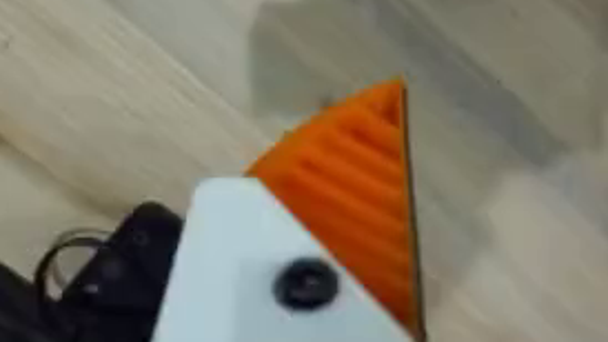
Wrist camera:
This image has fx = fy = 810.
**Let me know the depth of pixel (527, 156).
a) 19.4 centimeters b) 40.0 centimeters c) 82.5 centimeters d) 170.1 centimeters**
b

**camera to pixel (586, 232) distance pls
a) 13.5 centimeters b) 7.8 centimeters c) 23.6 centimeters d) 41.1 centimeters**
d

**What's the distance from my viewpoint to pixel (600, 336)?
a) 25.6 centimeters b) 42.6 centimeters**
b

**How much distance separates the camera from pixel (493, 107)?
a) 86.4 centimeters b) 39.4 centimeters**
b

